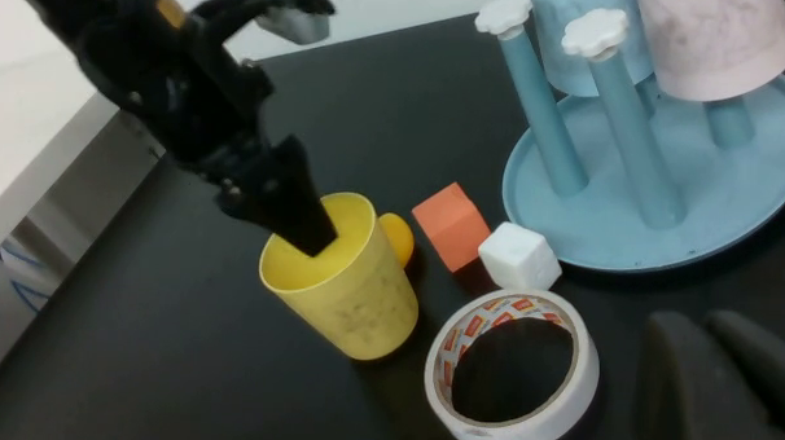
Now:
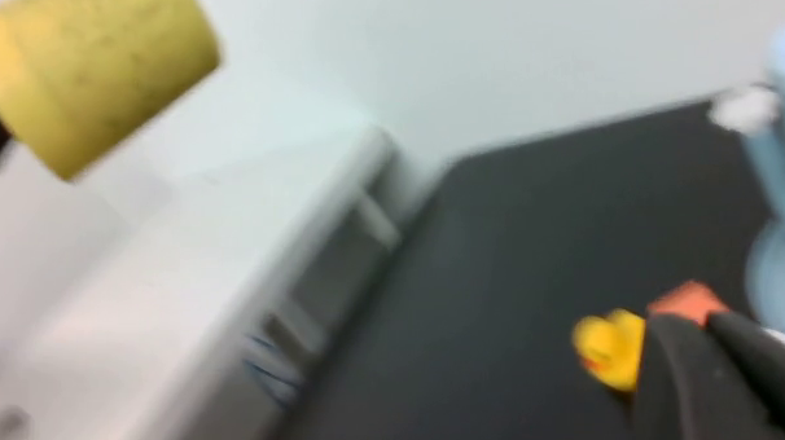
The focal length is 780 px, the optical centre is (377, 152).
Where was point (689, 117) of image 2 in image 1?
[460, 25]
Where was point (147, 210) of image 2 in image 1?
out of view
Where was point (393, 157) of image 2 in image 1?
hidden
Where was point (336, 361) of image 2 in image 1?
[92, 269]
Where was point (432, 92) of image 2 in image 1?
out of view
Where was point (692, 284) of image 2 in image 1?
[453, 187]
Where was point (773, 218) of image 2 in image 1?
[524, 123]
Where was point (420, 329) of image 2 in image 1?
[185, 234]
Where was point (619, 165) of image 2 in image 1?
[392, 70]
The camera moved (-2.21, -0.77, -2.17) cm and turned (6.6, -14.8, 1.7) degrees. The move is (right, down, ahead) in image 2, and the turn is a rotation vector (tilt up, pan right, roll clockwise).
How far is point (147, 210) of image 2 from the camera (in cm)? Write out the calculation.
In image 1: out of view, so can't triangulate
Estimated depth ≈ 139.2 cm
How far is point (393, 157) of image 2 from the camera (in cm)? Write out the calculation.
In image 1: hidden, so can't triangulate
Estimated depth ≈ 96.2 cm
